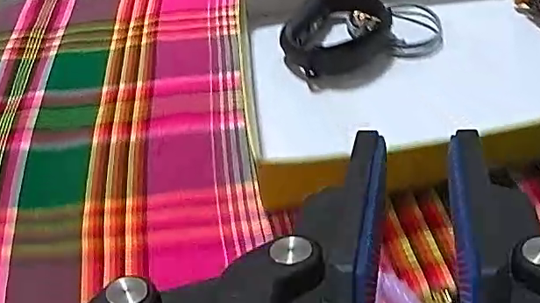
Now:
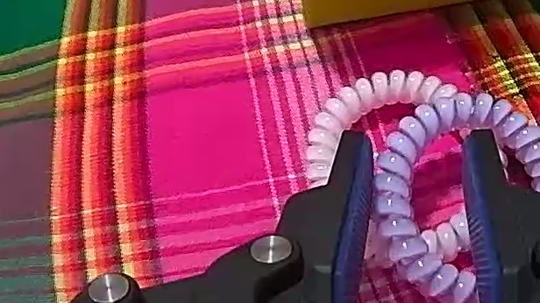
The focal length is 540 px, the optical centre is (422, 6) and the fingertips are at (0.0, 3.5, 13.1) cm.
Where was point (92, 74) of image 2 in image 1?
[108, 232]
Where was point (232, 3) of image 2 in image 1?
[211, 187]
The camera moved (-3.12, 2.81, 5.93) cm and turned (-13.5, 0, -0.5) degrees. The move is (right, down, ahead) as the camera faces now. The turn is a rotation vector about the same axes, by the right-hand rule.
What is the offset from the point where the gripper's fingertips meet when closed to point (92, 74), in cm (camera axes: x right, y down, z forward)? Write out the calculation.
Same point in image 1: (108, 232)
Lens distortion: too large to triangulate
Estimated depth ≈ 14.3 cm
Right of the camera ≈ -10.2 cm
Down from the camera ≈ 2.1 cm
From the fingertips = (right, down, depth) - fingertips = (-10.2, 2.1, 14.3) - (0.0, 3.5, 13.1) = (-10.2, -1.4, 1.2) cm
Is that point where the fingertips would close? no
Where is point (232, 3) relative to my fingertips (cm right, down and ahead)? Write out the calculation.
Same point in image 1: (211, 187)
Lens distortion: too large to triangulate
Estimated depth ≈ 17.0 cm
Right of the camera ≈ -6.3 cm
Down from the camera ≈ -0.1 cm
From the fingertips = (right, down, depth) - fingertips = (-6.3, -0.1, 17.0) - (0.0, 3.5, 13.1) = (-6.3, -3.6, 3.9) cm
Is that point where the fingertips would close? no
